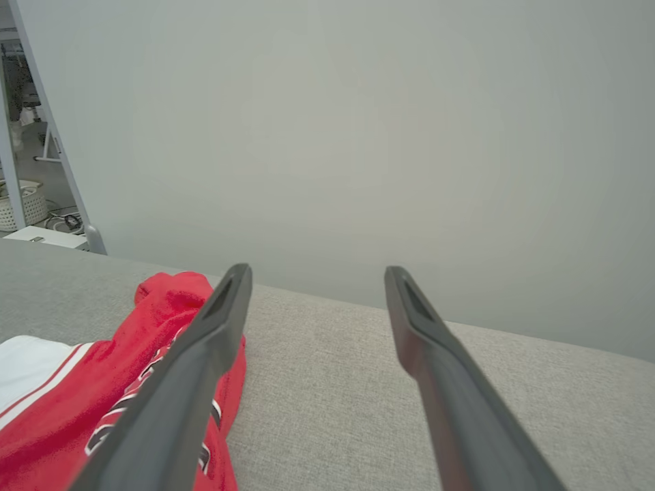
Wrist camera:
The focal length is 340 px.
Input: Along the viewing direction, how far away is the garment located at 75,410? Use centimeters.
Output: Approximately 22.1 cm
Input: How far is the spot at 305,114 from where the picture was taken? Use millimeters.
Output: Approximately 477 mm
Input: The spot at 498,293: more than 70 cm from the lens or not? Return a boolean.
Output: False
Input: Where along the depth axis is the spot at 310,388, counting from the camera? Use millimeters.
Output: Approximately 282 mm
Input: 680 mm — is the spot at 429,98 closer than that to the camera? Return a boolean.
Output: True
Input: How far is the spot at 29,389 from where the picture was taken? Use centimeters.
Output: Approximately 24.7 cm
